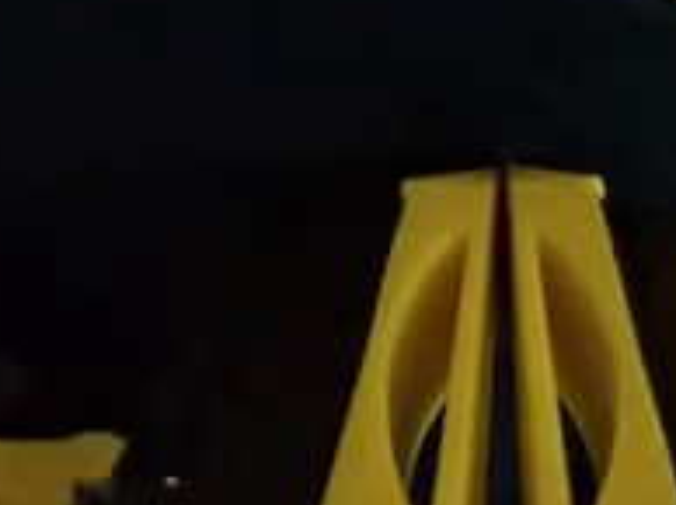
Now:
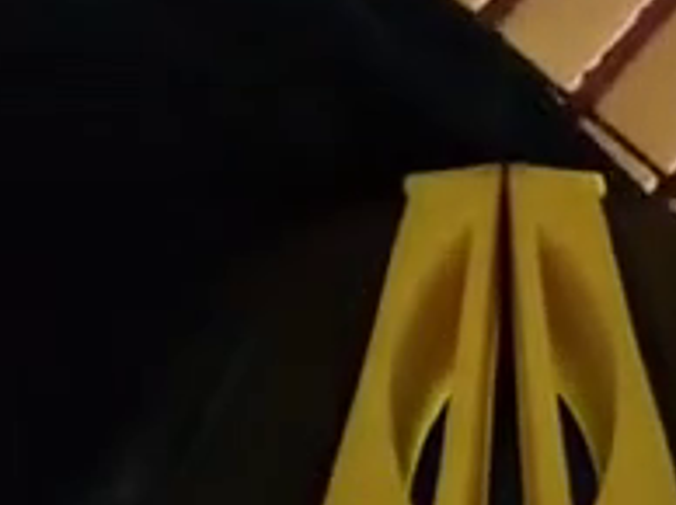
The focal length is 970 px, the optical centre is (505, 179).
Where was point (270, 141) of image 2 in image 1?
out of view
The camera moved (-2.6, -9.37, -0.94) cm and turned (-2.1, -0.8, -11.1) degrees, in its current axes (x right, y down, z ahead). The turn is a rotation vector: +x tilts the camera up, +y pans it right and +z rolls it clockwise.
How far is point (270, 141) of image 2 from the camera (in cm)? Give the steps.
Same point in image 1: out of view, so can't triangulate
Depth: about 18.3 cm
